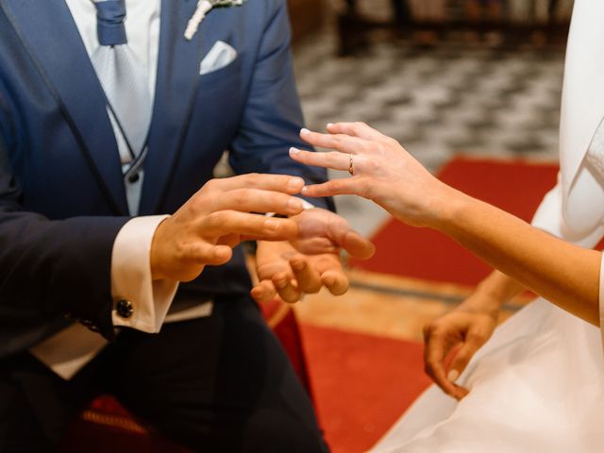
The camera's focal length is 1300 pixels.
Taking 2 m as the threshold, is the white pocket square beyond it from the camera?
No.
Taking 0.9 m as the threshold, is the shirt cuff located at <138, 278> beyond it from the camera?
Yes.
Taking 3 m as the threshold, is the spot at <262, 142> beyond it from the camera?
No.
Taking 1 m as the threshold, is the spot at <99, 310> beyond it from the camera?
Yes.
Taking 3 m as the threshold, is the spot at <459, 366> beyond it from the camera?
No.
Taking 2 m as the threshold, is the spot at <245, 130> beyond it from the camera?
No.
